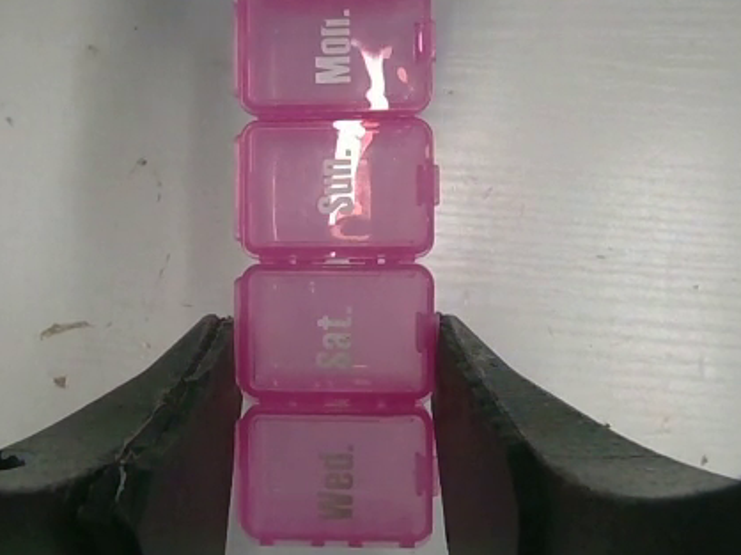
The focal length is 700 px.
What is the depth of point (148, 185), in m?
0.218
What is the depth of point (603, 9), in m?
0.212
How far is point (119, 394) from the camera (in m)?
0.099
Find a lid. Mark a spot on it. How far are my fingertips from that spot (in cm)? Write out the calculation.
Where the fingertips would meet: pixel (338, 334), depth: about 14.9 cm
Lid: pixel (323, 477), depth: about 13.6 cm
Forward = object depth - fingertip depth = 13.6 - 14.9 = -1.3 cm
Right of the fingertips: about -0.3 cm
Down from the fingertips: about 2.7 cm
Total distance = sqrt(forward^2 + right^2 + down^2) = sqrt((-1.3)^2 + (-0.3)^2 + 2.7^2) = 3.0 cm
